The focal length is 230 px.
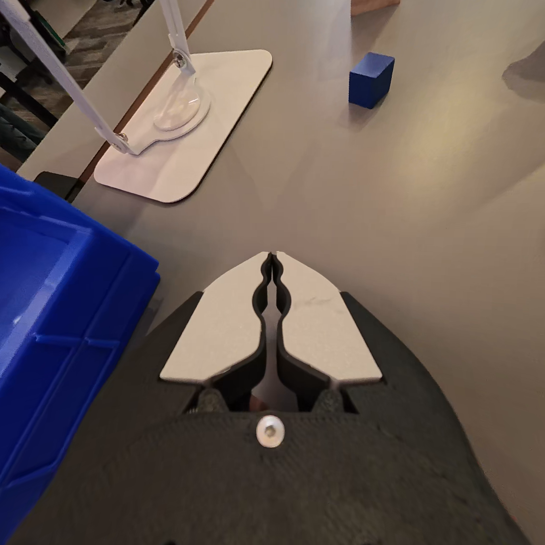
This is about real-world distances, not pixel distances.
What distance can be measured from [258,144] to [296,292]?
19.2 centimetres

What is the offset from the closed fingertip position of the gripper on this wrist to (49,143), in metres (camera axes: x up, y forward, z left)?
(0.191, 0.214, 0.348)

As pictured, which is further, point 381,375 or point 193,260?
point 193,260

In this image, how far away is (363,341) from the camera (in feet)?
0.24

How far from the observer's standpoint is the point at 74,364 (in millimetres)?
135

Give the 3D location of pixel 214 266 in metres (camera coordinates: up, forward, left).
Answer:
(0.005, 0.191, 0.048)

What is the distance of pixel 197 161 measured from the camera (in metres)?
0.24

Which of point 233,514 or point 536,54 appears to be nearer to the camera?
point 233,514

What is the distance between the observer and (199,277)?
0.19 metres

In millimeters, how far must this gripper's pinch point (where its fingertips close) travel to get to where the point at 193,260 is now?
89

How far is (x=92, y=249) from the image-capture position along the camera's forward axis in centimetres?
13.0

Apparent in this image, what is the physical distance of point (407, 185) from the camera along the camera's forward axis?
16.9 cm

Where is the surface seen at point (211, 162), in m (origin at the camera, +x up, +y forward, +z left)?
(0.113, 0.234, 0.062)

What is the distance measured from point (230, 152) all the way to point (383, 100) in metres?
0.15

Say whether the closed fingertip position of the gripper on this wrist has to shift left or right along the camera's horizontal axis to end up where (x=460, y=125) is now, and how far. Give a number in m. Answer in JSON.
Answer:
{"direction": "right", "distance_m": 0.143}

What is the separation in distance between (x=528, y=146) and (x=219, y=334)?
0.759ft

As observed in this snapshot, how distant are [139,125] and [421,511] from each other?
0.39 metres

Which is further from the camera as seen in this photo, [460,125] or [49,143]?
[49,143]

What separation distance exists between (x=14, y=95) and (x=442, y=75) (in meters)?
2.02

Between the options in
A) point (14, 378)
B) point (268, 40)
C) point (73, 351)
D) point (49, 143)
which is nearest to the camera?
point (14, 378)

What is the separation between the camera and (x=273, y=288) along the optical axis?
169 mm

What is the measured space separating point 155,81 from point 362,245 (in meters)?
0.39

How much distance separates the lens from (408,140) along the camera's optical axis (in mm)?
182

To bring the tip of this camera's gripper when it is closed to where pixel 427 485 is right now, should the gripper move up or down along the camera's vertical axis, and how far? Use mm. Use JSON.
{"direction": "down", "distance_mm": 49}

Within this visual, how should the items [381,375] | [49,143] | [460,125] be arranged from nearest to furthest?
[381,375], [460,125], [49,143]

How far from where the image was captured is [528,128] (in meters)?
0.16

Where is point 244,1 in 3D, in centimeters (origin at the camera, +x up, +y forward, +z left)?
(40.7, 34.3, 4.2)
